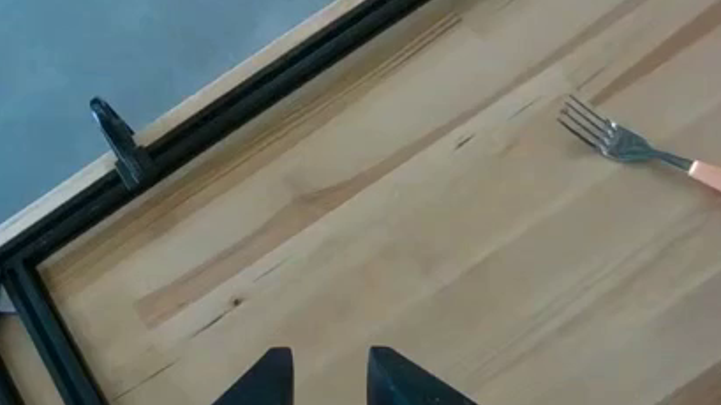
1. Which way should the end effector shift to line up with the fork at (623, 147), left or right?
right
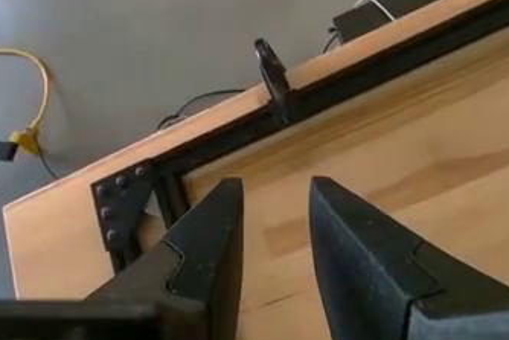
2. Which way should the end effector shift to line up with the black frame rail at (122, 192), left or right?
left
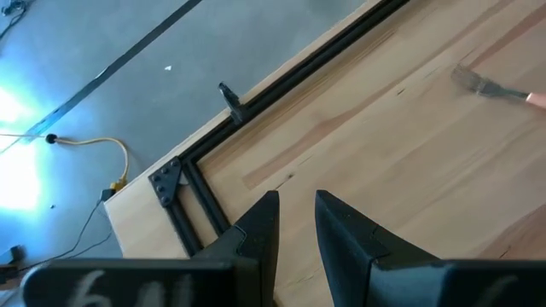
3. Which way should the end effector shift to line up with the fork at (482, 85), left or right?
right
